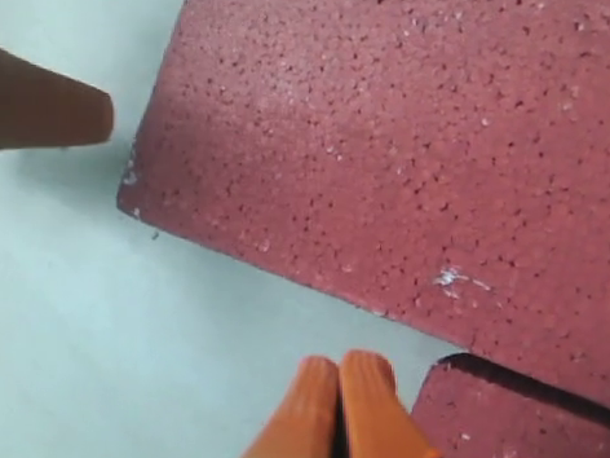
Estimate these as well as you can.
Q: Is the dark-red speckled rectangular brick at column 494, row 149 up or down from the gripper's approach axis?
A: It's up.
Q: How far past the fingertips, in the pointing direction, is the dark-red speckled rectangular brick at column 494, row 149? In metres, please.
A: 0.070 metres.
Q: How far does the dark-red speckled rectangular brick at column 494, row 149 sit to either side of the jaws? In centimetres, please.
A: Close to 4.3 centimetres to the right.
